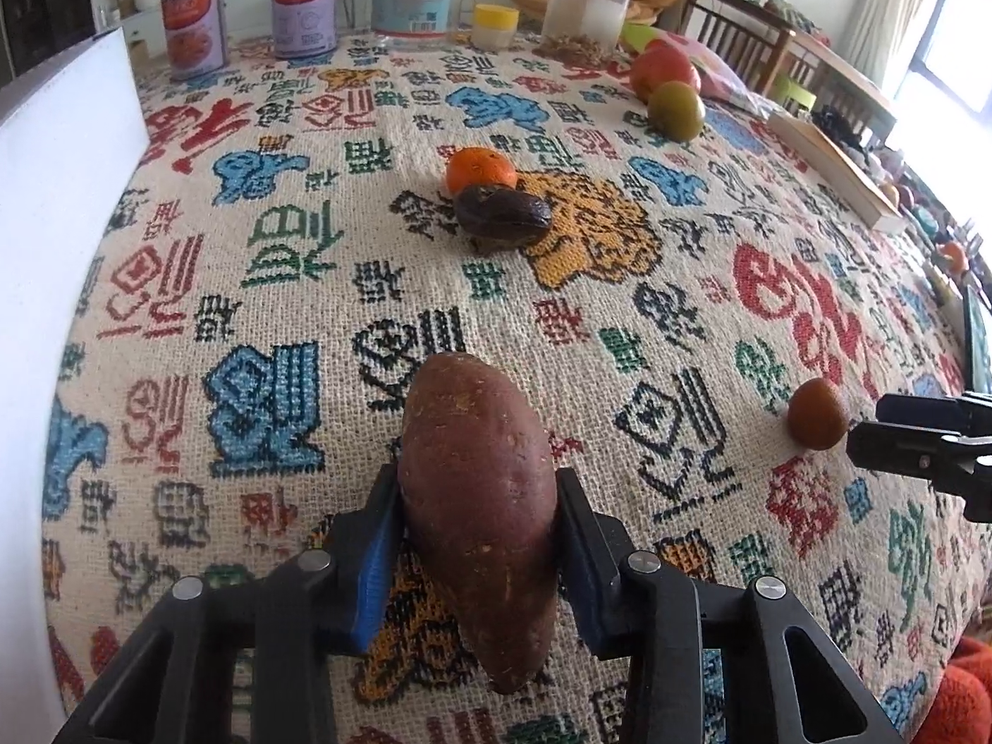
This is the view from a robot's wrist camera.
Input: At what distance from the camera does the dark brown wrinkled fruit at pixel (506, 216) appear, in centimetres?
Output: approx. 16.3 centimetres
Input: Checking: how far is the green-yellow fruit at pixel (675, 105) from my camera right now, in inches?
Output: approx. 10.6 inches
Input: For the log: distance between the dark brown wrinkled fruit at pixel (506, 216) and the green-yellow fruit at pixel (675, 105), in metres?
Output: approx. 0.230 metres
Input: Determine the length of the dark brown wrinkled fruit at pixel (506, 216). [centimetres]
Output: approx. 4.0 centimetres
